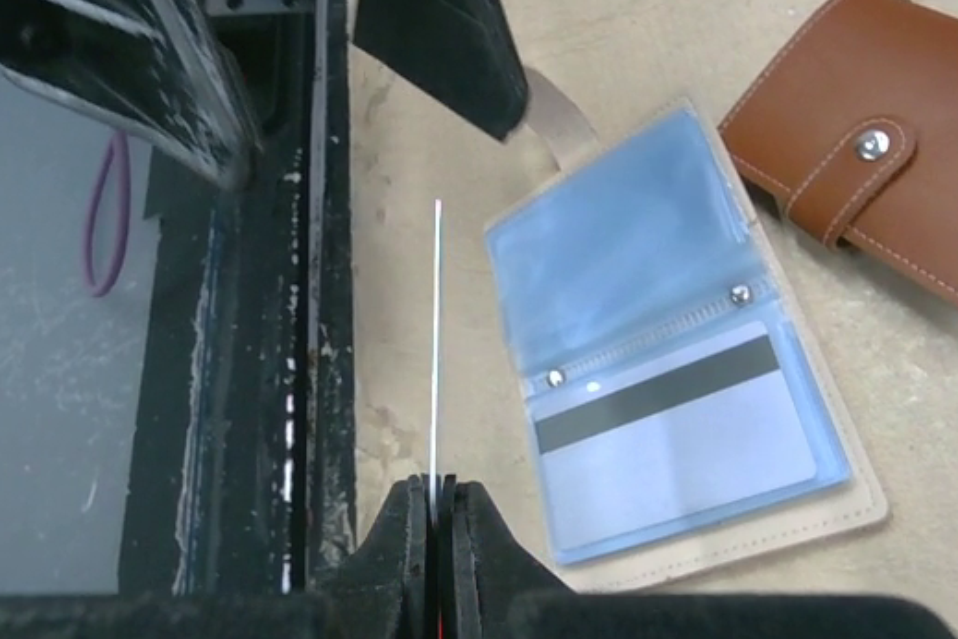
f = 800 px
| the card holder at (685,433) estimated length | 13.6 cm |
| the card holder at (685,433) measured width | 9.6 cm |
| the card holder at (685,433) depth from viewpoint | 25.7 cm |
